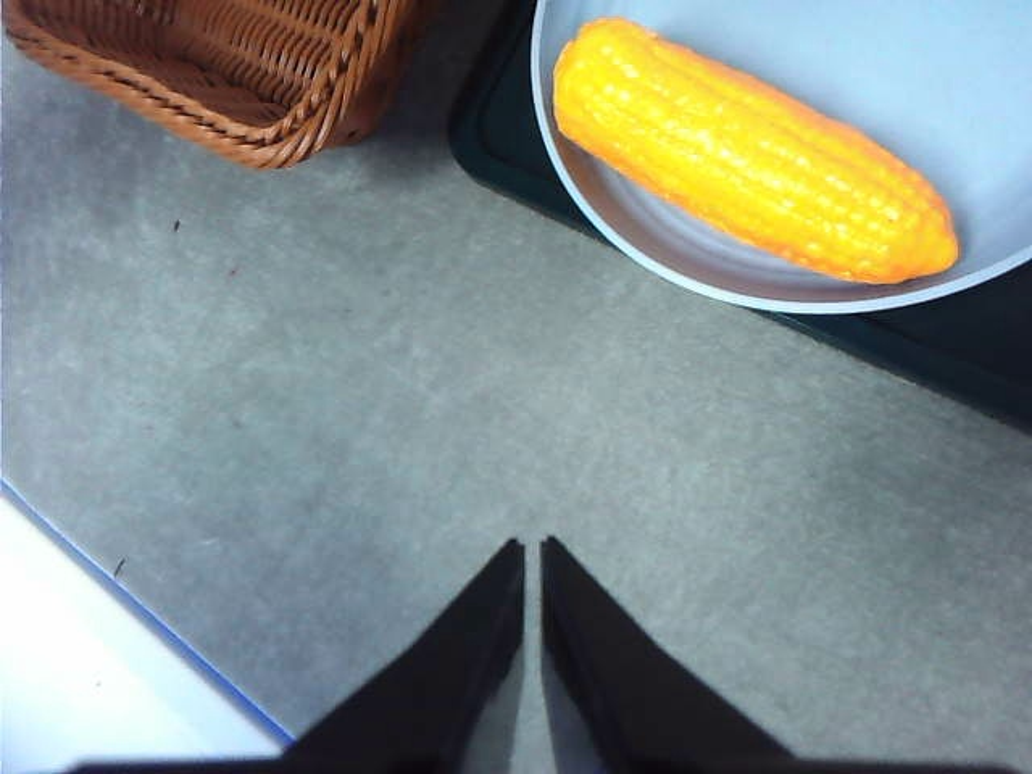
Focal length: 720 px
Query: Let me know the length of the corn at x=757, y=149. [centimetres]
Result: 13.5
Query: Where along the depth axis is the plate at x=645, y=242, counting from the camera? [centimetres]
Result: 24.3
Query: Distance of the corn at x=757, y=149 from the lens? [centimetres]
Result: 21.2
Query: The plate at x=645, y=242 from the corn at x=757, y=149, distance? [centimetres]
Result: 4.6
